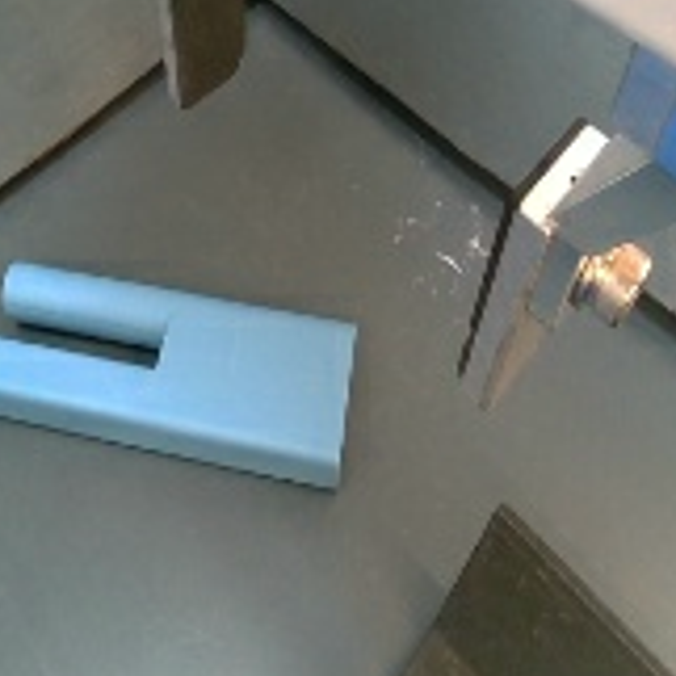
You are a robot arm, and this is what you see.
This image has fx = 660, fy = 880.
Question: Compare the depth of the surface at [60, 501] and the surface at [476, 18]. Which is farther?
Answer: the surface at [476, 18]

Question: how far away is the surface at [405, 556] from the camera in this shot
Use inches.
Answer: roughly 10 in

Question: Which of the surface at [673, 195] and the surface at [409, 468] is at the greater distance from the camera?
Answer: the surface at [409, 468]

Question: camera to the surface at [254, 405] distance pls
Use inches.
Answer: roughly 10 in

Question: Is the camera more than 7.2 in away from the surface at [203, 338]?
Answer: yes

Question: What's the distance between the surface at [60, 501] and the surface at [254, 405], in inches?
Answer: roughly 3 in

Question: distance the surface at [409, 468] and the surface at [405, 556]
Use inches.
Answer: roughly 1 in

